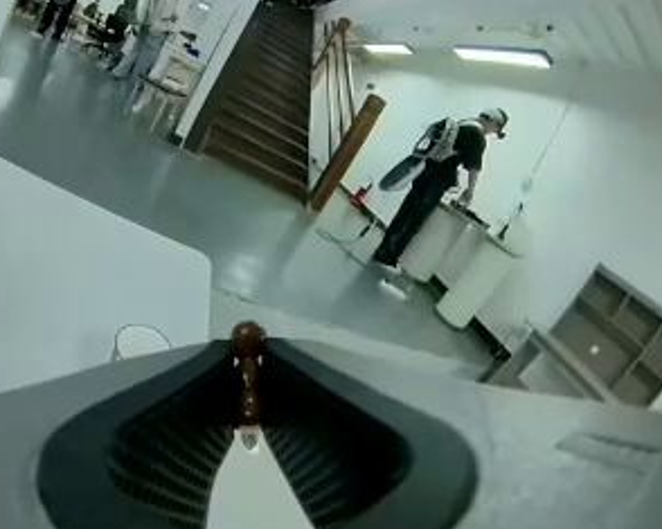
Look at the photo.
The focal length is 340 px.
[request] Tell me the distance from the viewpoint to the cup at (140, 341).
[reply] 0.41 metres.
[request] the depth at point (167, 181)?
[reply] 2.01 metres.
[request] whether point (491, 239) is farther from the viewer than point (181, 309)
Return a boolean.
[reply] True
